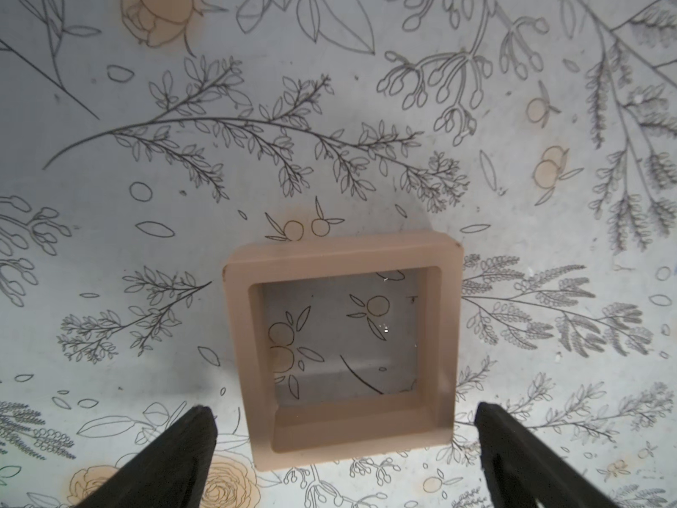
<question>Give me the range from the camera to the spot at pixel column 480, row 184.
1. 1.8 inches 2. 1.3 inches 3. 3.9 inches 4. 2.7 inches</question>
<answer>3</answer>
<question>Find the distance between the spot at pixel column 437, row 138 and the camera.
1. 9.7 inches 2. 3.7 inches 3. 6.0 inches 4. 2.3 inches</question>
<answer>2</answer>
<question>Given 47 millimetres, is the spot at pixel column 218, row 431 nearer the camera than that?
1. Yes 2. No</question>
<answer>2</answer>
